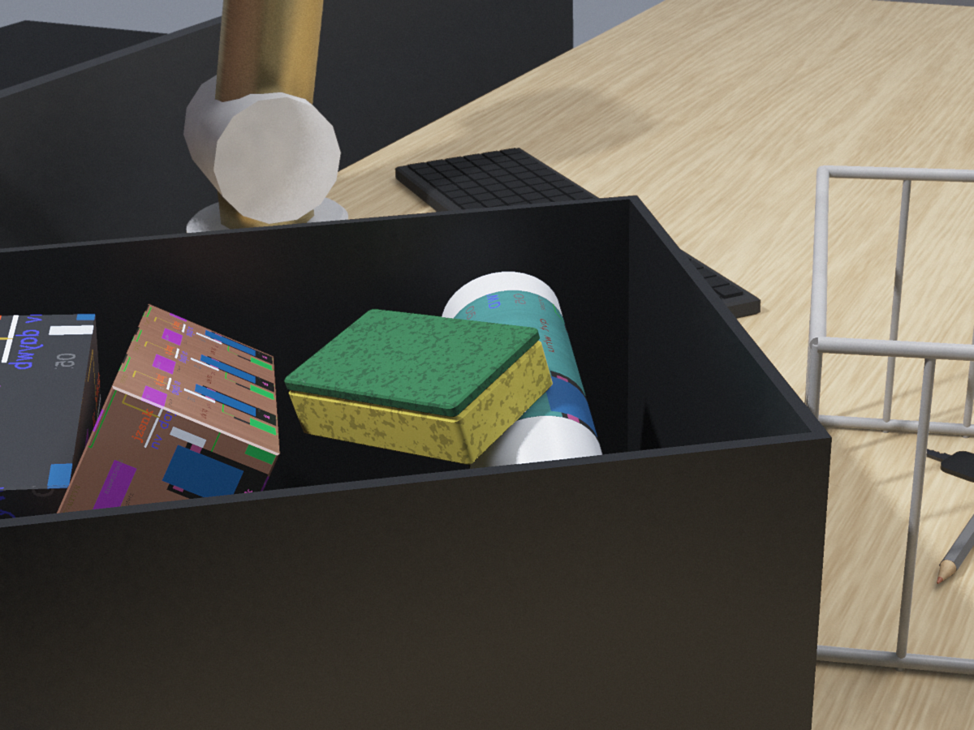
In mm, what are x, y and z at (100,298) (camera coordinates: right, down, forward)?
(-209, -36, 821)

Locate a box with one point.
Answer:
(180, 421)

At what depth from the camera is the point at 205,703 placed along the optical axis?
1.928ft

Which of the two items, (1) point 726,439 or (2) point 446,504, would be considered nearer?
(2) point 446,504

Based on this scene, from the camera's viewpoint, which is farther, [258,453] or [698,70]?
[698,70]

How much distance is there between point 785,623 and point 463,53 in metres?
1.537

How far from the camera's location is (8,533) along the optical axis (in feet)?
1.785

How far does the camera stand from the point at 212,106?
120.4 cm

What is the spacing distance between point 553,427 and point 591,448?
0.066 ft

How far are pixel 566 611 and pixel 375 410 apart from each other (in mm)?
149

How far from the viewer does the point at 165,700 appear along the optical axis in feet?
1.917

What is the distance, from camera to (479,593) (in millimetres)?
587

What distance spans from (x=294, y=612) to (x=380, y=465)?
0.316 metres

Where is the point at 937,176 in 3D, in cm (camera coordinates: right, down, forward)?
(25.9, -10.8, 87.5)

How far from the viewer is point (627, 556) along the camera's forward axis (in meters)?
0.591

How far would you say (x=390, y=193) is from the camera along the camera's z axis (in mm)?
1411

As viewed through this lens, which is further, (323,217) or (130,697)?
(323,217)

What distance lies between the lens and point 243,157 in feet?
3.845
